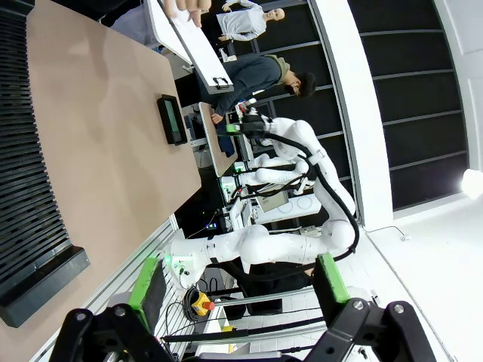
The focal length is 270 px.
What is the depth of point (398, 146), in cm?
445.9
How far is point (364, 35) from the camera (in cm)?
397.8
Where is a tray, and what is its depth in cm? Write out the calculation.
Position in the image: (172, 119)
Opposite edges: (165, 94), (178, 145)
Span in pixels = sqrt((178 - 165)^2 + (145 - 94)^2) = 53 px
Physical span: about 19.1 cm
Distance = focal length * physical span / span in pixels = 270 * 19.1 / 53 = 97.3 cm
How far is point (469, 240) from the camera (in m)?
3.155
